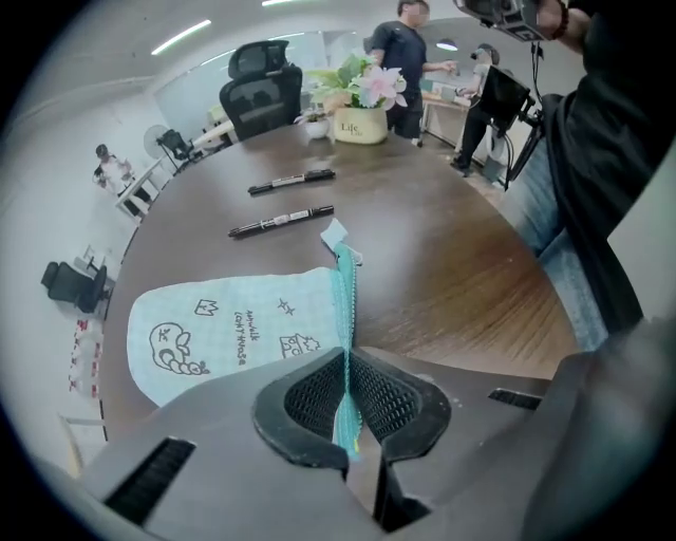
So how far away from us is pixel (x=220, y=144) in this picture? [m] 0.679 m
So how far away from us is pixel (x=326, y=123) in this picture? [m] 0.332 m
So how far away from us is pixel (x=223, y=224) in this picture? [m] 0.206 m
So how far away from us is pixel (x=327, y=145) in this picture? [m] 0.331 m
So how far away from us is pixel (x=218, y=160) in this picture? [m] 0.392 m
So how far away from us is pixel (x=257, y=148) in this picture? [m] 0.381 m
